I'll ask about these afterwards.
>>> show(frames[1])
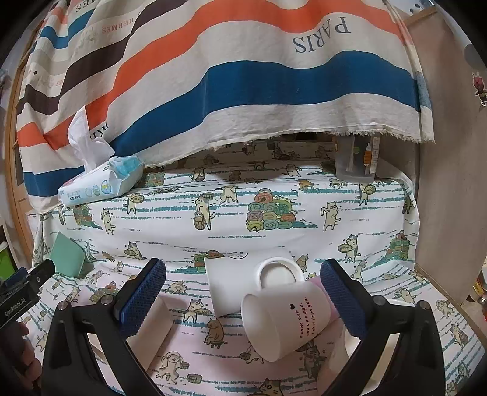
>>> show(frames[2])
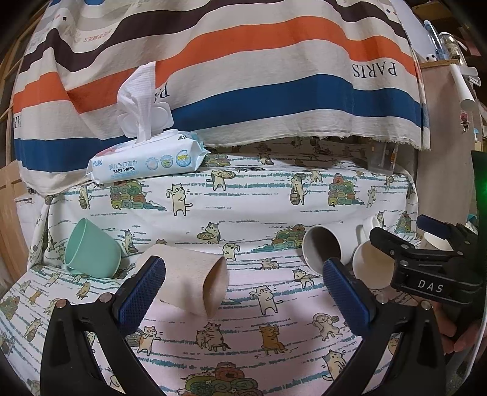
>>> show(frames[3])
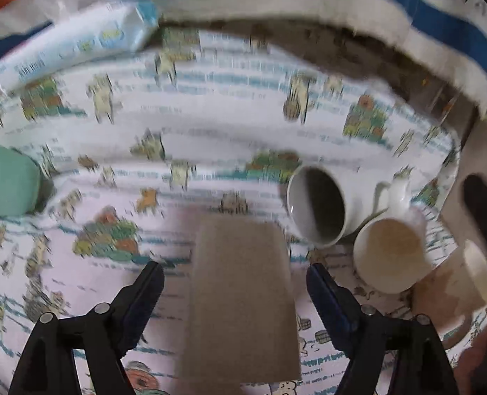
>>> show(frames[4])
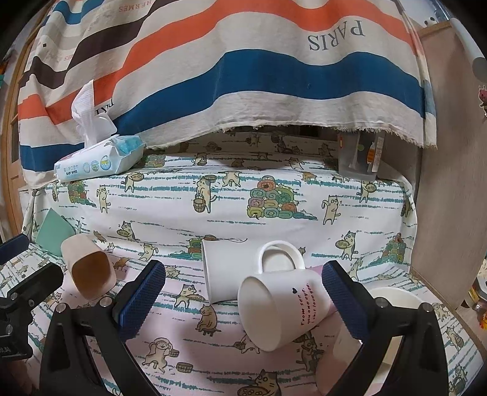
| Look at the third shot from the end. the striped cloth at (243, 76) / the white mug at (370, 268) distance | 387mm. |
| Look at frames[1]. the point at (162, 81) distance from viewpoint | 254mm. |
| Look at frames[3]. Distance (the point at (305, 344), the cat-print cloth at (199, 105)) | 234mm. |
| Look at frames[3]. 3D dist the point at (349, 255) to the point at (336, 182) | 94mm. |
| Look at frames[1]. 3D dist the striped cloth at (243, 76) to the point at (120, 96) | 273mm. |
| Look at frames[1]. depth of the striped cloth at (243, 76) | 197mm. |
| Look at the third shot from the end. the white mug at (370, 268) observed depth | 221mm. |
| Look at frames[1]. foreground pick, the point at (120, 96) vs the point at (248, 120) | The point at (248, 120). |
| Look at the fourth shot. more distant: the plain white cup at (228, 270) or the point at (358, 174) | The point at (358, 174). |
